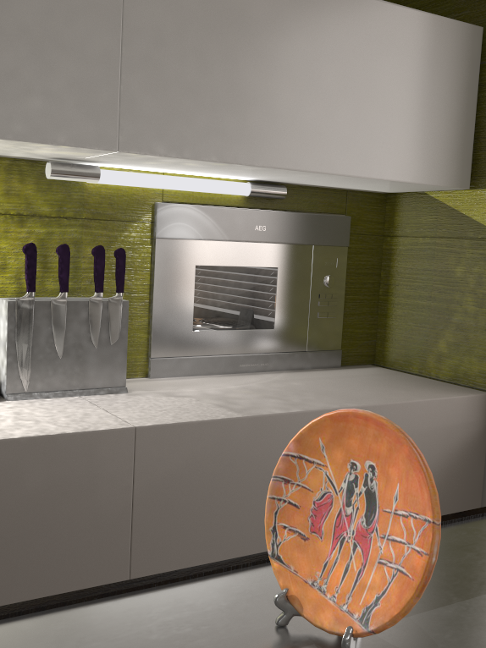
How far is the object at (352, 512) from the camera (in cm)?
62.5
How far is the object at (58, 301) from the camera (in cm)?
170.7
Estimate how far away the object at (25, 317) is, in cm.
167.2
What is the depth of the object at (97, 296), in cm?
175.0
